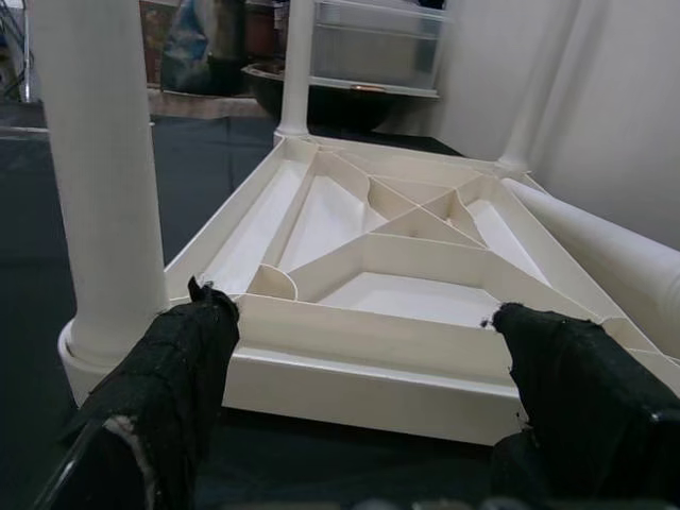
Input: If I'm looking through this camera, how far away is pixel column 612, row 45 in centimeters? Answer in JSON.
Output: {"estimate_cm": 50.6}
Input: depth of pixel column 392, row 23
Give it in centimeters. Answer in JSON.
Output: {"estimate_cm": 74.0}
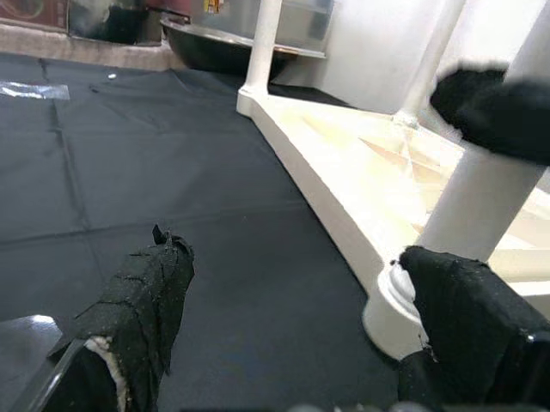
Input: If I'm looking through this camera, how far away is pixel column 35, row 366 in centimeters? Answer in JSON.
Output: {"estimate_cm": 14.6}
Input: depth of pixel column 345, row 19
Give it in centimeters. Answer in JSON.
Output: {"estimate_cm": 81.1}
